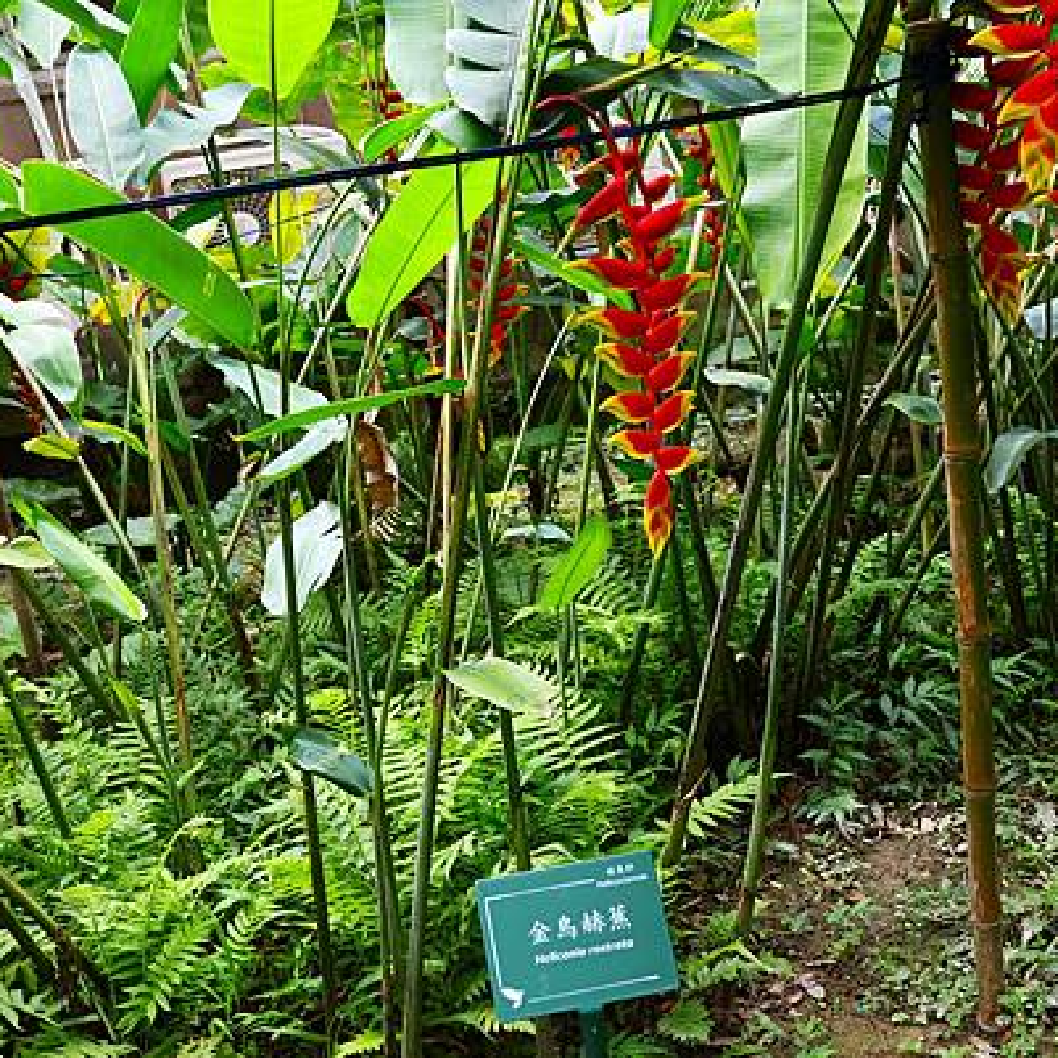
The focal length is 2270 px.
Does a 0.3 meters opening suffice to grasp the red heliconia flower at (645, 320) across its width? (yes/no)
Yes
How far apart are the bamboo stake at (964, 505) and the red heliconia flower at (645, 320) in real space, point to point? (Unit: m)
0.48
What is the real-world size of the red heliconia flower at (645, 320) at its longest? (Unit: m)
0.52
